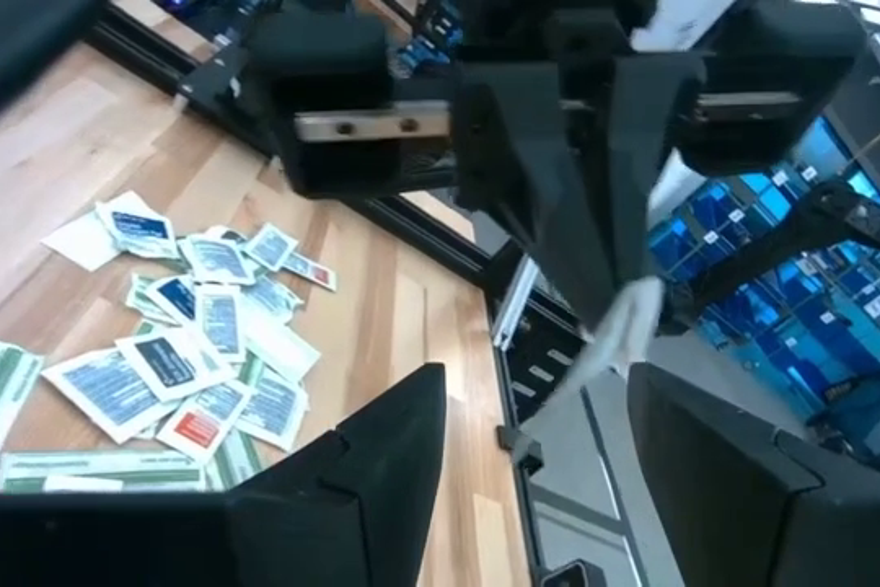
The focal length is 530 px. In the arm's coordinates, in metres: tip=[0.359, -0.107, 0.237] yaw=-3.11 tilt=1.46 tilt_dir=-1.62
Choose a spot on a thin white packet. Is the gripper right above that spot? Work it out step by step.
Thin white packet: at (193, 432)
Where the gripper would land: below the picture
Gap right in the picture ≈ -0.059 m
Gap up in the picture ≈ 0.152 m
Picture right, in the arm's axes = (cos(yaw), sin(yaw)) = (cos(-3.11), sin(-3.11)) = (-1.000, -0.032)
Picture up, in the arm's axes = (-sin(yaw), cos(yaw)) = (0.032, -1.000)
Move = gap right · picture right + gap up · picture up = -0.059 · (-1.000, -0.032) + 0.152 · (0.032, -1.000) = (0.064, -0.150) m
New position = tip + move = (0.359, -0.107) + (0.064, -0.150) = (0.423, -0.257) m
Length of the move = √(0.064² + (-0.150)²) = 0.163 m
Lined up (within 0.02 m)? 0.163 ≥ 0.02, so no
